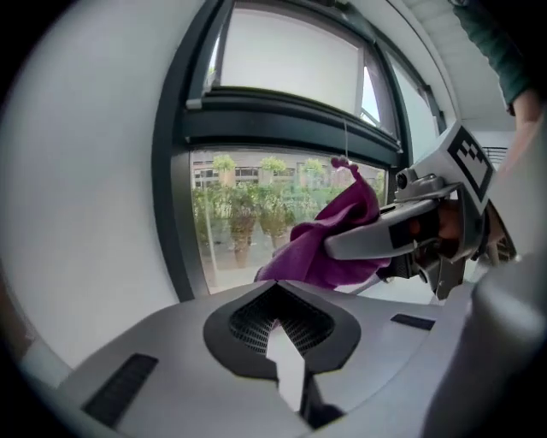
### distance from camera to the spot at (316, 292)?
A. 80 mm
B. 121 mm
A

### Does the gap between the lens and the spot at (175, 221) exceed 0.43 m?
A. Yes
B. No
B

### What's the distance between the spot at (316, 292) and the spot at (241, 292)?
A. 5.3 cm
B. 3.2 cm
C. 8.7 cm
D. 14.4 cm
A

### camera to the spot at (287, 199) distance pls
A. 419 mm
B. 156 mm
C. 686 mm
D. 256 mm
A

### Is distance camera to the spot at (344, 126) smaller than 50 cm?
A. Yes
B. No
A

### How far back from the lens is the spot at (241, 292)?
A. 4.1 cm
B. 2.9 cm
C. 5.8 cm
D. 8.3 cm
D

